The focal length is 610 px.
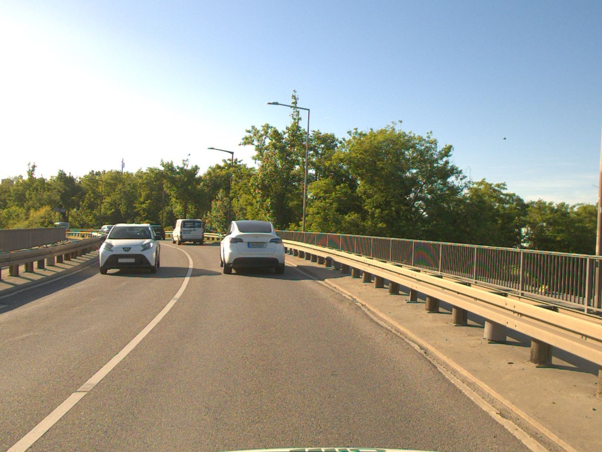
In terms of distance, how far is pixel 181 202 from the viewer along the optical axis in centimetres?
6667

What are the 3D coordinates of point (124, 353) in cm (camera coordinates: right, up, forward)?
(-210, -144, 725)

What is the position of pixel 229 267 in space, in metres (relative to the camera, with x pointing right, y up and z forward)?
(-2.15, -1.20, 18.33)

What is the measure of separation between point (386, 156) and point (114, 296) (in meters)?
29.0

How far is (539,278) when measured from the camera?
486 inches

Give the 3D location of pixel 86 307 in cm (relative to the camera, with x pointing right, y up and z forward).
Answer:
(-401, -146, 1141)

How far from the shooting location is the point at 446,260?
17575mm

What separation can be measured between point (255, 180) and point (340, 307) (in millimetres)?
35772

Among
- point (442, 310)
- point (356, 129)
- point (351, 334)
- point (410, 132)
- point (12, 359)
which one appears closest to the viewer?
point (12, 359)

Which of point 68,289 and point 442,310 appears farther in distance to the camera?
point 68,289

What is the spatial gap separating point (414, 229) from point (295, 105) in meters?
15.0

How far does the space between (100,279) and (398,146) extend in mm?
26220

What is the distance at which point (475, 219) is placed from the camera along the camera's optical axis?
1492 inches

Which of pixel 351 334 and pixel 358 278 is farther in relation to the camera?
pixel 358 278

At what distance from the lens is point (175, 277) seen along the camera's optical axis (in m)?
17.7

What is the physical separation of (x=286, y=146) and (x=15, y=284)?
108 ft

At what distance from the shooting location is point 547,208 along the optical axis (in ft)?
151

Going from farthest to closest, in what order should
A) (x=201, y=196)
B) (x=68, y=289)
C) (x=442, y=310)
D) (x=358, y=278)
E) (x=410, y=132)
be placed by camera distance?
(x=201, y=196) → (x=410, y=132) → (x=358, y=278) → (x=68, y=289) → (x=442, y=310)

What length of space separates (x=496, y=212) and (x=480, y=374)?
136 ft

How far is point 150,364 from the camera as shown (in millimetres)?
6690

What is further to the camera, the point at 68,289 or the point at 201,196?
the point at 201,196

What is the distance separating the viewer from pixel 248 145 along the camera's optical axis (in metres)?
50.3

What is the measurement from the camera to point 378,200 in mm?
38292
